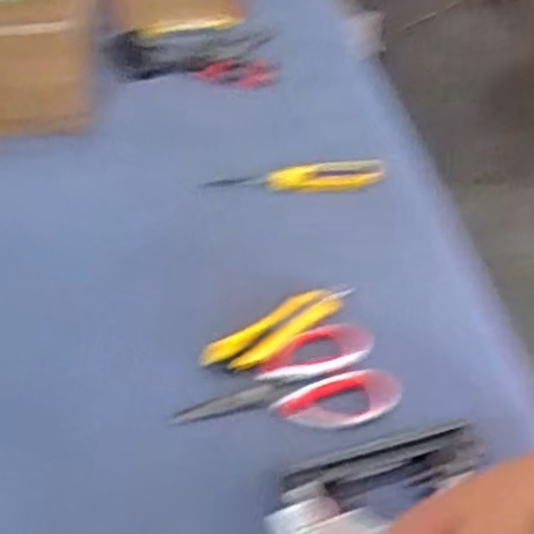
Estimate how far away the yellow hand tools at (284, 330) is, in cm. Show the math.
Opposite edges: (216, 365), (348, 289)
Real span parallel to the image plane ≈ 14.8 cm
Apparent span = sqrt((348 - 216)^2 + (365 - 289)^2) = 152 px
Focal length ≈ 780 px
Depth = focal length * real span / apparent span = 780 * 14.8 / 152 = 75.9 cm
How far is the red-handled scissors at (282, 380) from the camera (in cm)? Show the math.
Opposite edges: (182, 424), (345, 323)
Real span parallel to the image plane ≈ 17.7 cm
Apparent span = sqrt((345 - 182)^2 + (424 - 323)^2) = 192 px
Depth = focal length * real span / apparent span = 780 * 17.7 / 192 = 71.9 cm
